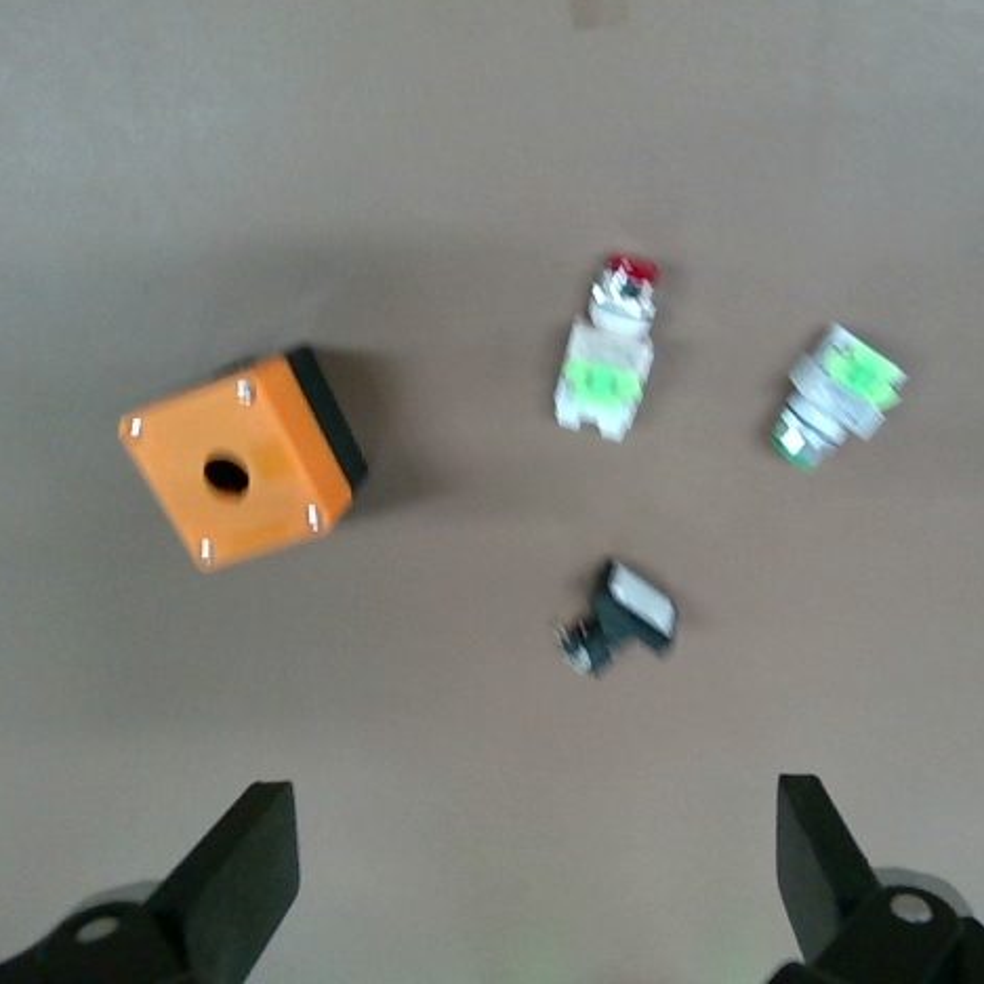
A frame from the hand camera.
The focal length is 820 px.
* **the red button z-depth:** 0.376m.
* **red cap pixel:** column 633, row 270
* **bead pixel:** Not in view.
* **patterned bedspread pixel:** Can't see any patterned bedspread.
